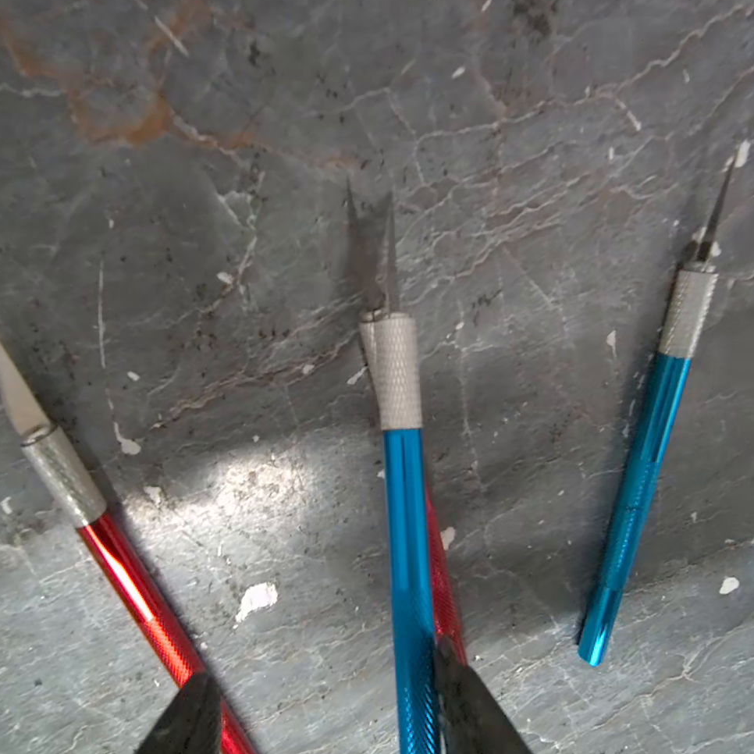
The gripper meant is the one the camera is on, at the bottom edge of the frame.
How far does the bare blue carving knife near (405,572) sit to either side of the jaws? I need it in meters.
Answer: 0.014 meters to the right.
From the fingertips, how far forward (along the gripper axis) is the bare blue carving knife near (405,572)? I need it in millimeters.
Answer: 16 millimeters in the pointing direction.
